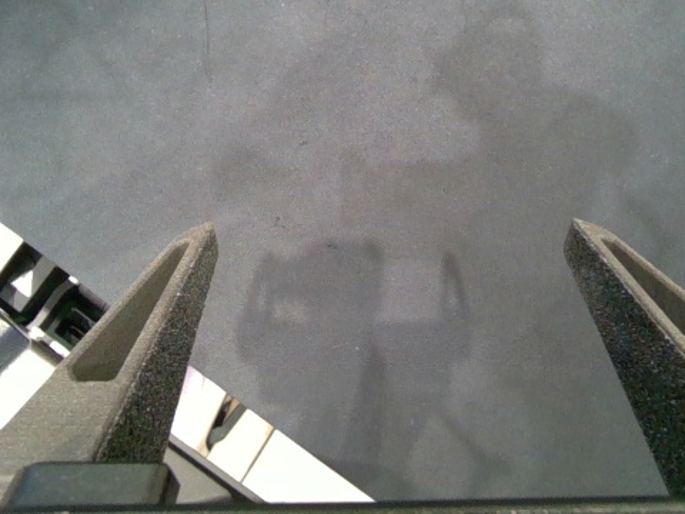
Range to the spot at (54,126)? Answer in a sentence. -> From where the picture was taken, the spot at (54,126) is about 259 mm away.
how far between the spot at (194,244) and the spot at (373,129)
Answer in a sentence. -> The Euclidean distance from the spot at (194,244) to the spot at (373,129) measures 168 mm.
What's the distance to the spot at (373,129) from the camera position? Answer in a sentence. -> The camera sees the spot at (373,129) at a depth of 256 mm.
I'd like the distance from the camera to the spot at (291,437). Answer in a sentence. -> The z-distance from the camera to the spot at (291,437) is 266 mm.
